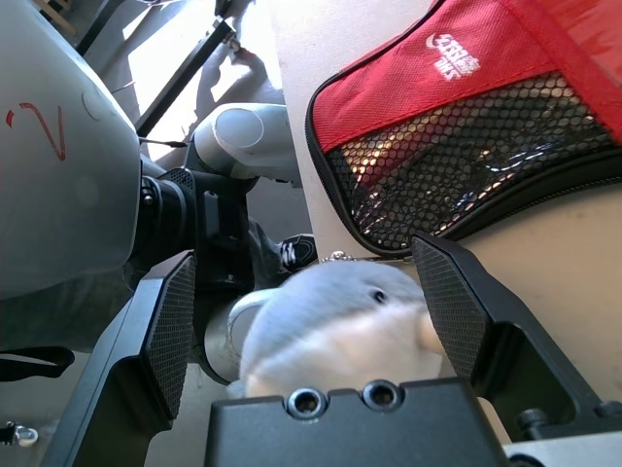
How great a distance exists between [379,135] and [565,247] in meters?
0.106

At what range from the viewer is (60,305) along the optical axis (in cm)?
50.2

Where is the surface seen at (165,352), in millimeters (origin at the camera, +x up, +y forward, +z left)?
(-28, 87, 32)

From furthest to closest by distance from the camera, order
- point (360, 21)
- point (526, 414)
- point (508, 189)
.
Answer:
point (360, 21)
point (508, 189)
point (526, 414)

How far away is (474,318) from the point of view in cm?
8.4

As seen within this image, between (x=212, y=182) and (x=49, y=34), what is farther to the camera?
(x=212, y=182)

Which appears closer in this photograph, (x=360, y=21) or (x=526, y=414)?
(x=526, y=414)

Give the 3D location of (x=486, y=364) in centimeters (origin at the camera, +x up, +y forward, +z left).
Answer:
(-2.9, 8.4, -4.0)

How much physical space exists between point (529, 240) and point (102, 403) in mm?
189

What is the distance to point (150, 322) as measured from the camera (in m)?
0.084

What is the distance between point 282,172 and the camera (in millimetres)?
466

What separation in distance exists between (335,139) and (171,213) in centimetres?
20.9

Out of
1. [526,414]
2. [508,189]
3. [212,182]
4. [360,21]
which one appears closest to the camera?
[526,414]

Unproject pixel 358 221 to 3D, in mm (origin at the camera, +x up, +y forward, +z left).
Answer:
(7, 215, -29)

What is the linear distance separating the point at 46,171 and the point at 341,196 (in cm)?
17.7

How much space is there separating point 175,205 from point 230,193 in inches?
3.24

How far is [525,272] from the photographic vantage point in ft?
0.602

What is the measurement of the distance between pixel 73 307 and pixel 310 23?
0.477 meters

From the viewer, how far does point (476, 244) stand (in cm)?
19.7

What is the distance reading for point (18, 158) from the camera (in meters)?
0.209

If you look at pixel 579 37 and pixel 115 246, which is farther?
pixel 115 246

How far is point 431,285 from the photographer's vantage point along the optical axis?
11.3cm

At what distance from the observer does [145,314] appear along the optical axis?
0.282 feet
